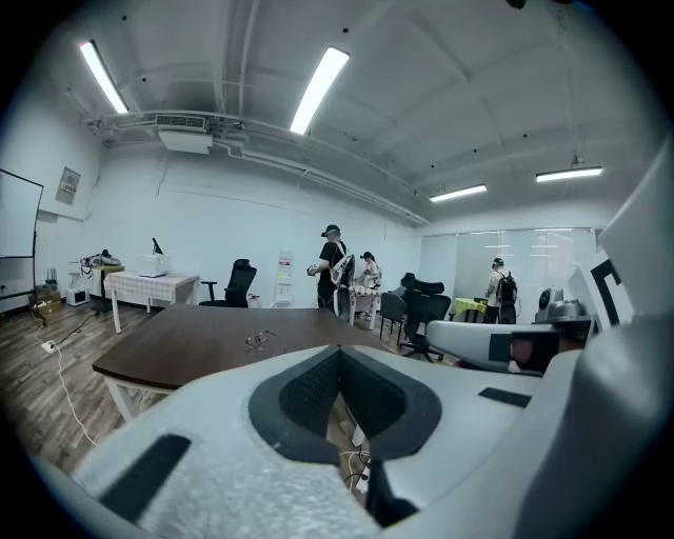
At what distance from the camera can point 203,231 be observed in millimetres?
2158

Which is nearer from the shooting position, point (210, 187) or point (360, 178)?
point (210, 187)

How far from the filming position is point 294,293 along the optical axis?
9.658 feet

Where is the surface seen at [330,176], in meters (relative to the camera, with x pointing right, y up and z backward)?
(-0.111, 1.621, -2.623)

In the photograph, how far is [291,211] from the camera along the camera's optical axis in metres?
2.879

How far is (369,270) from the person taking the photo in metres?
3.389

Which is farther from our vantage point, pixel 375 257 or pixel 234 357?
pixel 375 257

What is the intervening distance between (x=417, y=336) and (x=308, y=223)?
2.646 m

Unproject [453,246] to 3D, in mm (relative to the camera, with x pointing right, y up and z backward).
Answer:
(3070, 525, -3624)

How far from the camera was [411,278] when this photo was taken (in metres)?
4.394

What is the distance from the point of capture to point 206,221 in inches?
85.66

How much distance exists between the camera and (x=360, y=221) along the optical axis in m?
3.664

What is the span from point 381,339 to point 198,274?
3.206 metres

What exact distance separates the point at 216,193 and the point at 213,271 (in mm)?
1341

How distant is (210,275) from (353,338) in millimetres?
2605

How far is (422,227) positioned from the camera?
177.12 inches

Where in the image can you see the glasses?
(258,339)

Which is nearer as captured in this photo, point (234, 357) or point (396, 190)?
point (234, 357)
